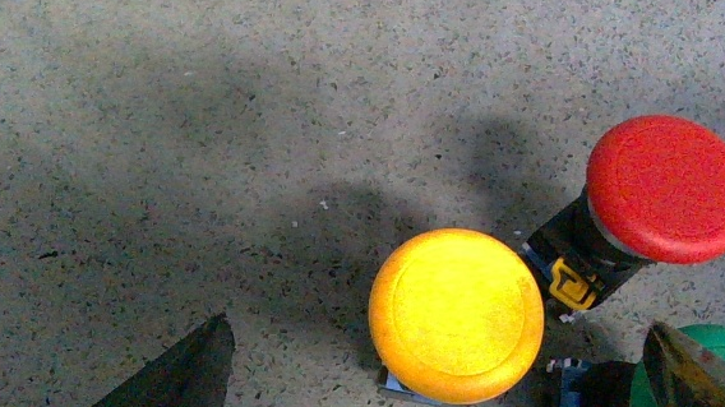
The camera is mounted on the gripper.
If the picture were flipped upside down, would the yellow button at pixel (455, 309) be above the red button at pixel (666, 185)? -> Yes
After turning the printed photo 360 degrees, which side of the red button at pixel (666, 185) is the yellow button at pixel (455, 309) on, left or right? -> Left
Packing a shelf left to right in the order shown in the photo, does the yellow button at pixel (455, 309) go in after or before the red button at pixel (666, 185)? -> Before
